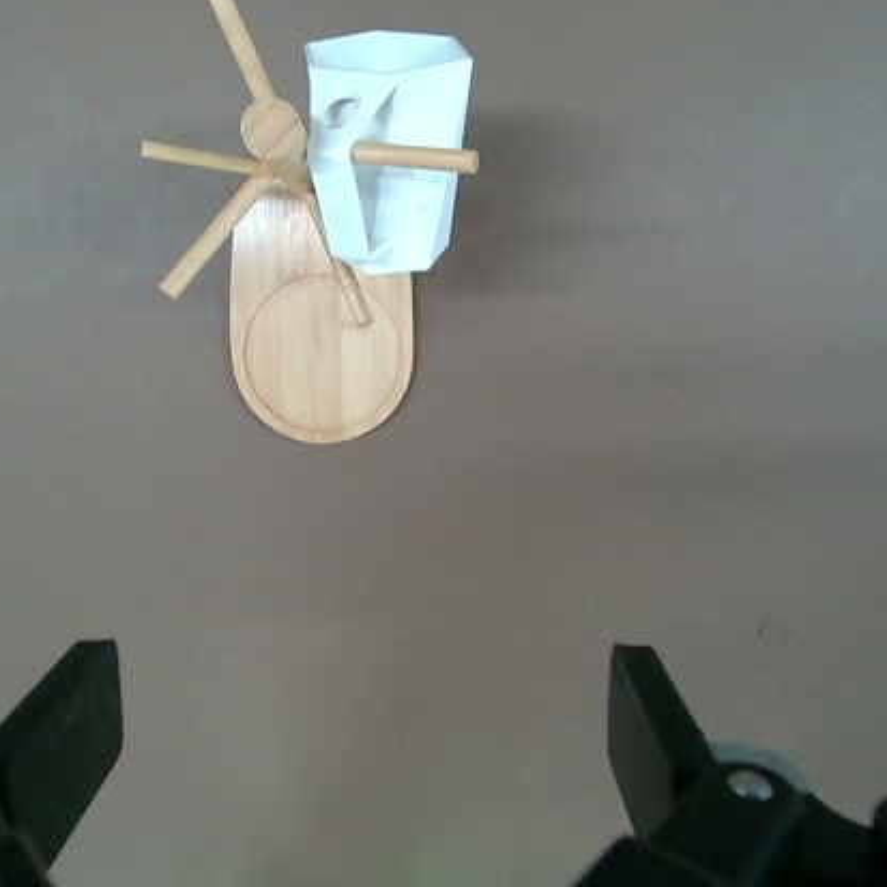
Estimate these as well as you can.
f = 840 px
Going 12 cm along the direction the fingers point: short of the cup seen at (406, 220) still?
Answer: Yes
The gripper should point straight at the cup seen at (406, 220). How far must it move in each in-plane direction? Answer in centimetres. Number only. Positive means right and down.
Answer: (0.5, -12.0)
